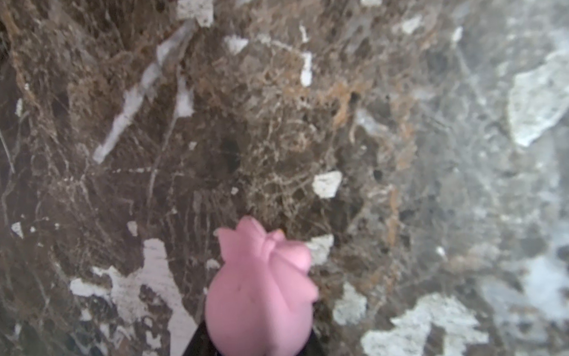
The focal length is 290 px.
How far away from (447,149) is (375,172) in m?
0.018

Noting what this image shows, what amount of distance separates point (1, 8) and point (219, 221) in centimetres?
10.6

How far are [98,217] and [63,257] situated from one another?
29 millimetres

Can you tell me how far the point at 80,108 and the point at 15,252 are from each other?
0.077 meters

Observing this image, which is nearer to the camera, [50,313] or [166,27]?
[166,27]

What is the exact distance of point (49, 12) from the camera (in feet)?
0.292

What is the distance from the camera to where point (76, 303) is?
0.384ft

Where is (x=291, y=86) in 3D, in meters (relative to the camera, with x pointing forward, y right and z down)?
(0.080, 0.001, -0.024)

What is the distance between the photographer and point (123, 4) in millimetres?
84

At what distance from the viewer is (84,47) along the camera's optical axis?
0.089 meters

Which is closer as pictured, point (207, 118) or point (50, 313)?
point (207, 118)

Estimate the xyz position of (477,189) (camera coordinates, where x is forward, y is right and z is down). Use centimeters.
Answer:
(7.8, 4.8, 0.3)

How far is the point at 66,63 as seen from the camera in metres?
0.092

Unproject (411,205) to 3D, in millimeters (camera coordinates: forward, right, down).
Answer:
(82, 34, 7)

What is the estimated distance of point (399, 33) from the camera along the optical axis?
0.073m

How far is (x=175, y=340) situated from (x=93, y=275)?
42mm

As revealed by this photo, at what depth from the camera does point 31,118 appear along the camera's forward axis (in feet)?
0.328

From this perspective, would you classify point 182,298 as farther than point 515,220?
Yes

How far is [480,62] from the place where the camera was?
0.072 m

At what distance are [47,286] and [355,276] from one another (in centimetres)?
13.1

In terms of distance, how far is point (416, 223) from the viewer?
0.271ft
